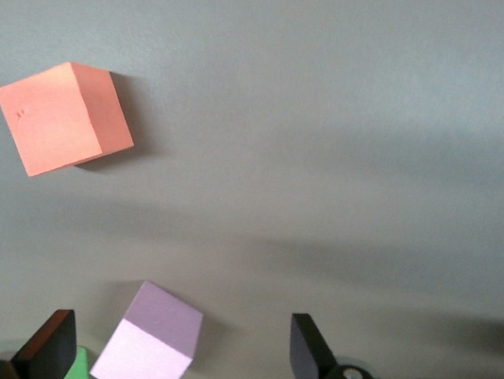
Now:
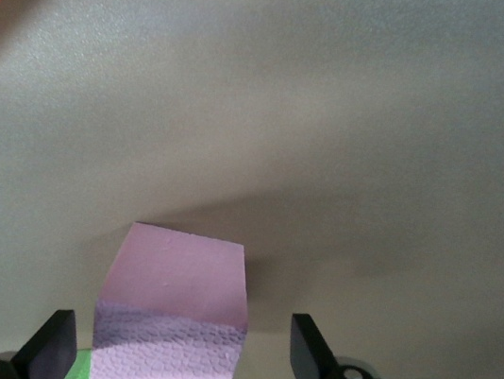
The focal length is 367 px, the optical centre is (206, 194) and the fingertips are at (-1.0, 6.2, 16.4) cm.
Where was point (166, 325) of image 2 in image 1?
[152, 345]
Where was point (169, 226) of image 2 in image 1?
[165, 289]
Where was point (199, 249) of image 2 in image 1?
[178, 309]
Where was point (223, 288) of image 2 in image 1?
[185, 334]
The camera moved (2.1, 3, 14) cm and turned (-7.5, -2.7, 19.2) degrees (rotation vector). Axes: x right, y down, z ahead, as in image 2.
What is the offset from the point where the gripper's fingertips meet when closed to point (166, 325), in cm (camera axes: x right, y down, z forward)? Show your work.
In image 1: (152, 345)
Lens distortion: small
With the camera's turn undone = (152, 345) rotated by (7.5, 2.7, -19.2) degrees = (214, 298)
Parallax in x = 214 − 166 = 48 px
Pixels from centre = 214 − 206 = 8 px
Depth = (focal length × move right − pixels from centre × move ahead) ÷ parallax = (367 × 2.1 − 8 × 14) ÷ 48 = (770.7 − 112) ÷ 48 = 658.7 ÷ 48 = 13.7 cm
Right of the camera = (x − centre x) × depth ÷ focal length = (166 − 206) × 13.7 ÷ 367 = -1.5 cm
Down from the camera = (y − centre y) × depth ÷ focal length = (325 − 194) × 13.7 ÷ 367 = 4.9 cm
Offset = (right, down, depth) − fingertips = (-1.5, 4.9, 13.7) − (-1.0, 6.2, 16.4) = (-0.5, -1.3, -2.7) cm
If I closed now, would that point be between the fingertips? maybe
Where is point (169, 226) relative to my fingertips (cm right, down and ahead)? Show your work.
In image 1: (165, 289)
Lens distortion: small
With the camera's turn undone = (165, 289) rotated by (7.5, 2.7, -19.2) degrees = (208, 245)
Parallax in x = 208 − 169 = 39 px
Pixels from centre = 208 − 206 = 2 px
Depth = (focal length × move right − pixels from centre × move ahead) ÷ parallax = (367 × 2.1 − 2 × 14) ÷ 39 = (770.7 − 28) ÷ 39 = 742.7 ÷ 39 = 19.0 cm
Right of the camera = (x − centre x) × depth ÷ focal length = (169 − 206) × 19.0 ÷ 367 = -1.9 cm
Down from the camera = (y − centre y) × depth ÷ focal length = (226 − 194) × 19.0 ÷ 367 = 1.7 cm
Offset = (right, down, depth) − fingertips = (-1.9, 1.7, 19.0) − (-1.0, 6.2, 16.4) = (-0.9, -4.5, 2.6) cm
If I closed now, would that point be between the fingertips? no
